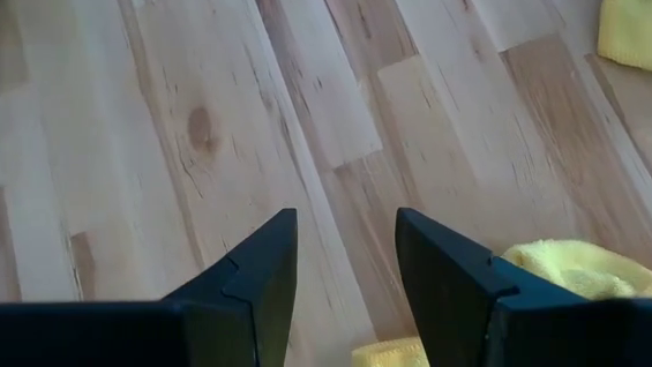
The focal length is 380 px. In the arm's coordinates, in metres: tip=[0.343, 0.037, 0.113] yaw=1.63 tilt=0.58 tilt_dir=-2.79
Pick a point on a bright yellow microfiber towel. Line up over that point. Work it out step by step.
Bright yellow microfiber towel: at (638, 24)
Spot straight below the gripper: (372, 229)
Error right in the picture: about 0.150 m
Error up in the picture: about 0.110 m
Picture right, in the arm's axes = (cos(yaw), sin(yaw)) = (cos(1.63), sin(1.63)) = (-0.059, 0.998)
Picture up, in the arm's axes = (-sin(yaw), cos(yaw)) = (-0.998, -0.059)
Move = error right * picture right + error up * picture up = 0.150 * (-0.059, 0.998) + 0.110 * (-0.998, -0.059) = (-0.119, 0.143) m
Goal = tip + move = (0.343, 0.037) + (-0.119, 0.143) = (0.224, 0.180) m
Length of the move = sqrt((-0.119)^2 + 0.143^2) = 0.186 m
Already lined up (within 0.02 m)? 0.186 >= 0.02, so no
